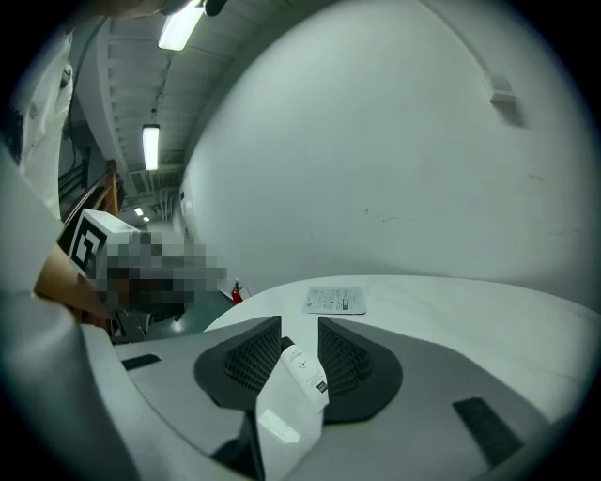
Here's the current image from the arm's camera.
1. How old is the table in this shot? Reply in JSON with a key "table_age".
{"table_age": "can't tell from the photo"}
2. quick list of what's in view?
A gripper with black textured pads, a white item between them, a white table with a flat printed item on it, a white wall, ceiling lights, a red fire extinguisher and a box with a black-and-white marker.
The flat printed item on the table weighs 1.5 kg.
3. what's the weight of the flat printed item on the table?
It weighs 1.5 kg.
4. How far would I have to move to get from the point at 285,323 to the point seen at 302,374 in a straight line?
~0.130 m
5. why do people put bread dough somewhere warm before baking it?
Warmth helps the yeast work faster so the dough rises.
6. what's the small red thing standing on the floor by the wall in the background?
It looks like a fire extinguisher.
